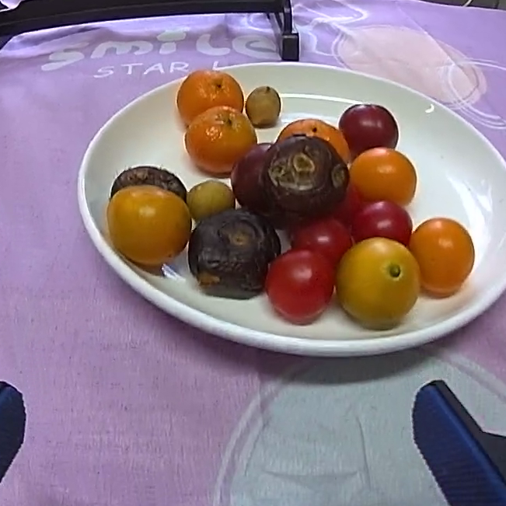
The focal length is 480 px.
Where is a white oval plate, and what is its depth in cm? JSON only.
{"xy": [468, 183], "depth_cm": 27.6}
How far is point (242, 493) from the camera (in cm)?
16.8
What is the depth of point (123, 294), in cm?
23.8
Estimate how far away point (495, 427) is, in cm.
17.8
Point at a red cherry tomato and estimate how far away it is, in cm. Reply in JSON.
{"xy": [300, 284], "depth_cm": 19.9}
